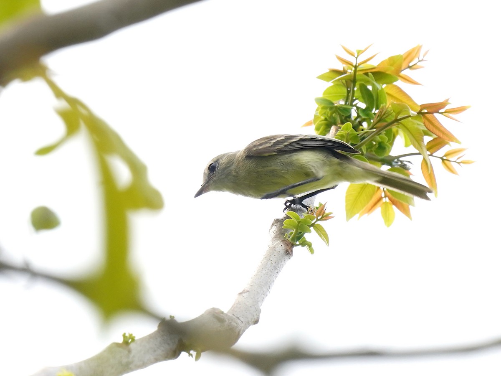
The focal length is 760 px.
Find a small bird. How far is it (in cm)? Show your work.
Location: (297, 168)
Edges: (207, 166), (431, 190)
Span in pixels = sqrt((431 - 207)^2 + (190 - 166)^2) = 225 px
True span ≈ 12.8 cm
Depth = focal length * true span / span in pixels = 760 * 12.8 / 225 = 43.2 cm
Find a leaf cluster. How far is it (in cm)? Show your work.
Location: (384, 122)
Edges: (343, 47), (410, 218)
Span in pixels = sqrt((410 - 343)^2 + (218 - 47)^2) = 184 px
True span ≈ 8.8 cm
Depth = focal length * true span / span in pixels = 760 * 8.8 / 184 = 36.3 cm
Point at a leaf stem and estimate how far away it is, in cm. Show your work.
Location: (380, 130)
Edges: (353, 147), (413, 115)
Span in pixels = sqrt((413 - 353)^2 + (147 - 115)^2) = 68 px
True span ≈ 3.1 cm
Depth = focal length * true span / span in pixels = 760 * 3.1 / 68 = 34.6 cm
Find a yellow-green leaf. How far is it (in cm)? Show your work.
Location: (415, 137)
Edges: (405, 119), (431, 165)
Span in pixels = sqrt((431 - 405)^2 + (165 - 119)^2) = 53 px
True span ≈ 2.4 cm
Depth = focal length * true span / span in pixels = 760 * 2.4 / 53 = 34.4 cm
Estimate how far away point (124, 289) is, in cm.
16.3
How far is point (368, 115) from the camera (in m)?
0.360
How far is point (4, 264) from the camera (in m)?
0.164
